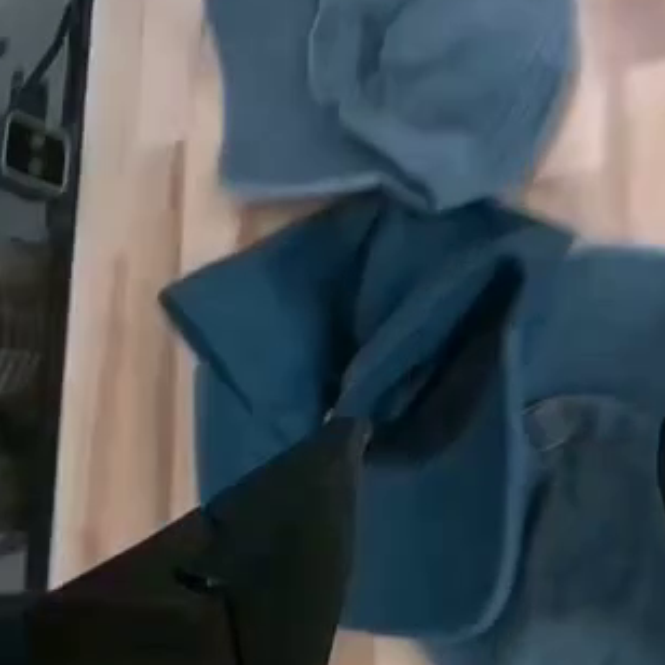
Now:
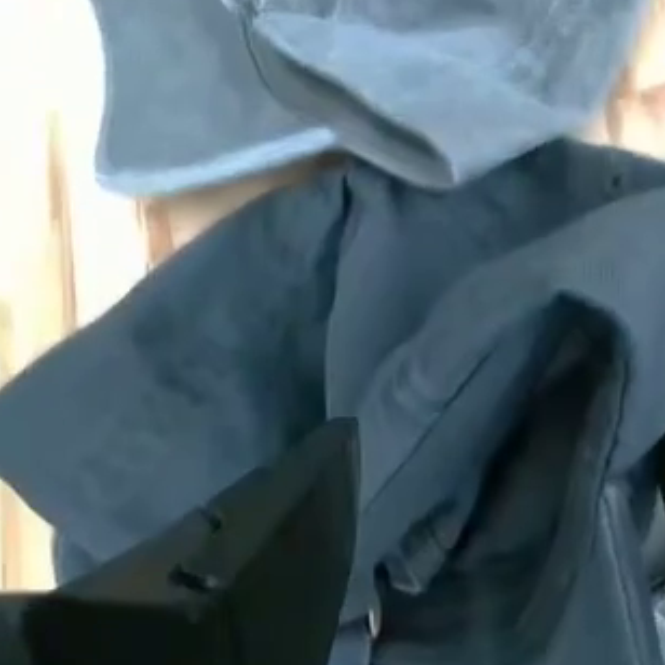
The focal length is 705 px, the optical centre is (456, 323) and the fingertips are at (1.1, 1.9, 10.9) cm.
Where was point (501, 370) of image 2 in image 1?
[464, 299]
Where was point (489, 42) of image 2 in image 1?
[465, 144]
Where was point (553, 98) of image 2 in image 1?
[493, 178]
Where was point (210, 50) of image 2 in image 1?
[302, 122]
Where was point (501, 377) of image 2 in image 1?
[463, 303]
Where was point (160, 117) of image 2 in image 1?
[267, 156]
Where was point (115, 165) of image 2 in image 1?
[232, 179]
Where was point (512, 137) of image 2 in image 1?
[470, 194]
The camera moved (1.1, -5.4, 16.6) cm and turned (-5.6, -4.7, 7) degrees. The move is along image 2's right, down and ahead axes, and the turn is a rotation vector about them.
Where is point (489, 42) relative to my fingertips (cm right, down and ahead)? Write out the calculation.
Match in image 1: (465, 144)
Lens distortion: small
Without the rotation = (465, 144) rotated by (5.6, 4.7, -7) degrees = (497, 65)
Disparity in y = 65 - 42 = 23 px
Pixels from centre = 65 - 323 = -258 px
Depth = (focal length × move down - pixels from centre × move ahead) / disparity = (705 × (-5.4) - (-258) × 16.6) / 23 = (-3807 - (-4282.8)) / 23 = 475.8 / 23 = 20.7 cm
Right of the camera = (x - centre x) × depth / focal length = (489 - 456) × 20.7 / 705 = 1.0 cm
Down from the camera = (y - centre y) × depth / focal length = (42 - 323) × 20.7 / 705 = -8.3 cm
Offset = (right, down, depth) - fingertips = (1.0, -8.3, 20.7) - (1.1, 1.9, 10.9) = (-0.1, -10.2, 9.8) cm
Between the fingers? no
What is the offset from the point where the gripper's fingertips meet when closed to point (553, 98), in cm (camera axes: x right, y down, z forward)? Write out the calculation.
Match in image 1: (493, 178)
Lens distortion: small, but the parallax is too slight for a reliable depth
Depth by eye ≈ 18.2 cm
Right of the camera = (x - centre x) × depth / focal length = (553 - 456) × 18.2 / 705 = 2.5 cm
Down from the camera = (y - centre y) × depth / focal length = (98 - 323) × 18.2 / 705 = -5.8 cm
Offset = (right, down, depth) - fingertips = (2.5, -5.8, 18.2) - (1.1, 1.9, 10.9) = (1.4, -7.7, 7.3) cm
Between the fingers? no
